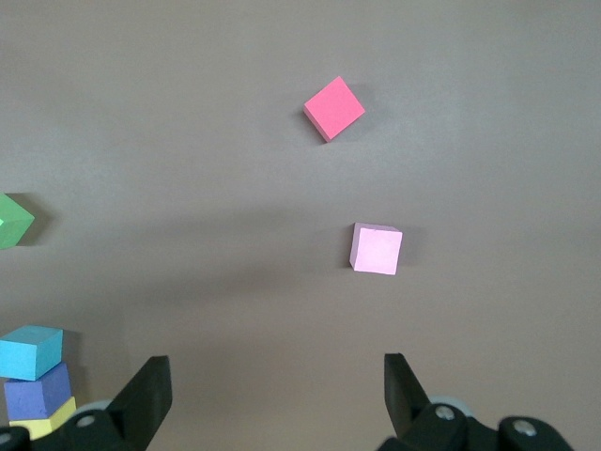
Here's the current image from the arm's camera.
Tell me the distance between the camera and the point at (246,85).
540 mm
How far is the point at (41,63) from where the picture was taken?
541 mm
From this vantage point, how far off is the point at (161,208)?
569 mm
